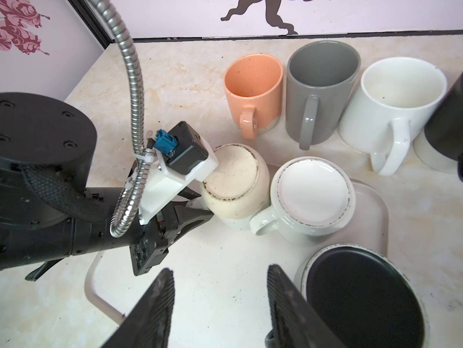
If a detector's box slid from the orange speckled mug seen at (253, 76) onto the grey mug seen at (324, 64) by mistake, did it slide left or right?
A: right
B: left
A: right
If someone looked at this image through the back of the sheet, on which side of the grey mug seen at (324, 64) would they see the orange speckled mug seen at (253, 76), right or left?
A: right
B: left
A: right
